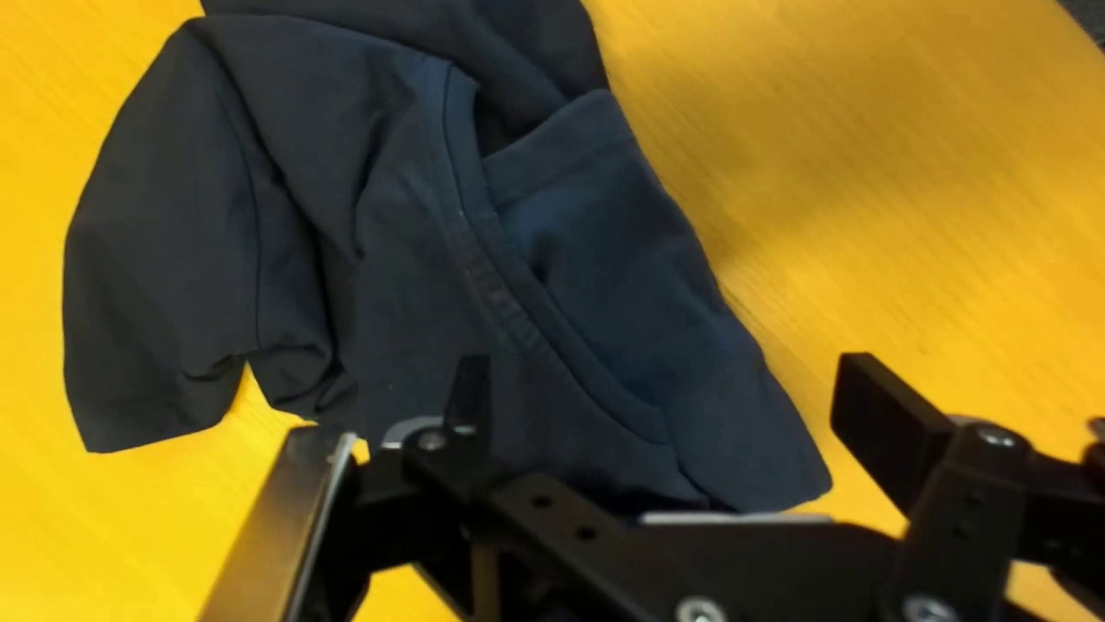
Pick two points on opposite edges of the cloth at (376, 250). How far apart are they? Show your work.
Real span ≈ 26.4 cm
Opposite edges: (64, 246), (705, 256)
Apparent span = sqrt((705 - 64)^2 + (256 - 246)^2) = 641 px
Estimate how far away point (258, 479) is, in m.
0.325
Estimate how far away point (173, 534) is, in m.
0.338
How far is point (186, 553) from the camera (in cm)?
34.0
